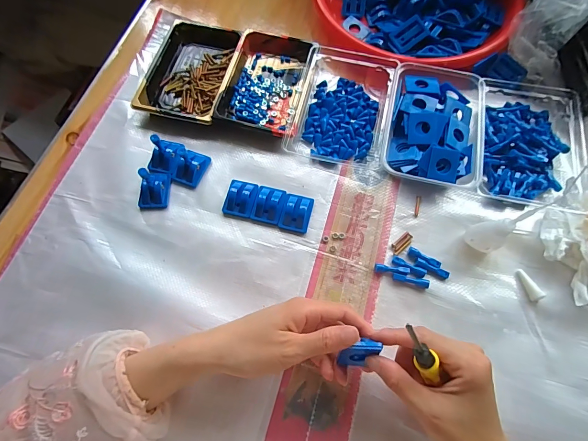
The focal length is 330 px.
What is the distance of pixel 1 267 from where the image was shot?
14.76 inches

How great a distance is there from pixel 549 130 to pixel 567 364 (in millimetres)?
276

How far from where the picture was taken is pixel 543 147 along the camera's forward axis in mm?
406

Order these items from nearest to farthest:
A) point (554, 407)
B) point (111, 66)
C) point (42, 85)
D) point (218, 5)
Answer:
point (554, 407) < point (111, 66) < point (218, 5) < point (42, 85)

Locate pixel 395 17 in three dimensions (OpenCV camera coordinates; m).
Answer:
(0.154, -0.306, 0.493)

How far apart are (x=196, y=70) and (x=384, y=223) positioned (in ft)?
1.10

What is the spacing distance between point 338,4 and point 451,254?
1.348 feet

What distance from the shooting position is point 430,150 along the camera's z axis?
38.3 centimetres

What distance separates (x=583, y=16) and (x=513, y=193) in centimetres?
23.9

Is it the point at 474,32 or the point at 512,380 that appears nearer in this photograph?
the point at 512,380

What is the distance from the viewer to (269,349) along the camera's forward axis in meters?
0.27

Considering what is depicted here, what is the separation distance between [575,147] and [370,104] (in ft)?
0.82

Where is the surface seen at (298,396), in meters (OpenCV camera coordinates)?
(0.005, 0.170, 0.327)

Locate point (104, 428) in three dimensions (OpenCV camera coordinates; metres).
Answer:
(-0.141, 0.155, 0.253)

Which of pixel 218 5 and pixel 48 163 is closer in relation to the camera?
pixel 48 163

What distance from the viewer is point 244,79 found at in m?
0.46

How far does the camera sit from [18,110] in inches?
37.02

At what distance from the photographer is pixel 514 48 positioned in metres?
0.47

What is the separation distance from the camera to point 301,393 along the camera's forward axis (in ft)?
1.07

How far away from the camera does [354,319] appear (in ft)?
1.00

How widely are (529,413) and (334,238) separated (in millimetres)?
248

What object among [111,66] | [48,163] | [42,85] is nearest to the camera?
[48,163]

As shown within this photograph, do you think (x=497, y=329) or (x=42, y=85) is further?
(x=42, y=85)
